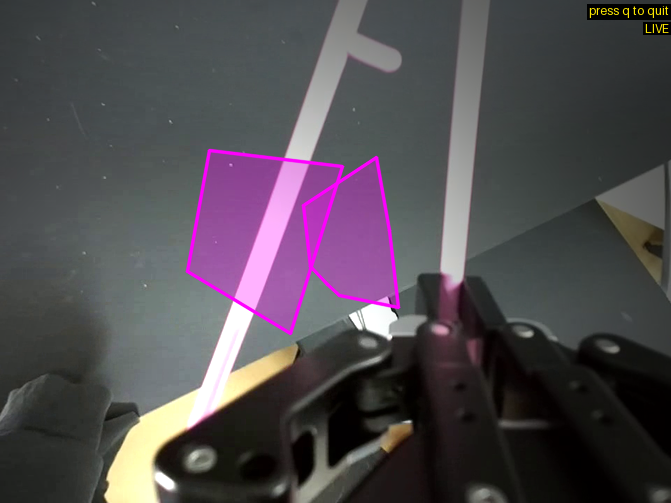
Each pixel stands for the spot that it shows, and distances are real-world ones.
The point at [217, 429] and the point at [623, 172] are 637 mm apart.
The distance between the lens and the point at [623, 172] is 598 mm.
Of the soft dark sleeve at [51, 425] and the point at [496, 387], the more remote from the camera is the soft dark sleeve at [51, 425].
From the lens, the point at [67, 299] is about 464 mm away.
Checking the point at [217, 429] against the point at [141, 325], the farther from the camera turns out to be the point at [141, 325].
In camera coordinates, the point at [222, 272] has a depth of 499 mm.
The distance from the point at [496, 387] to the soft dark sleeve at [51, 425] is 412 mm.
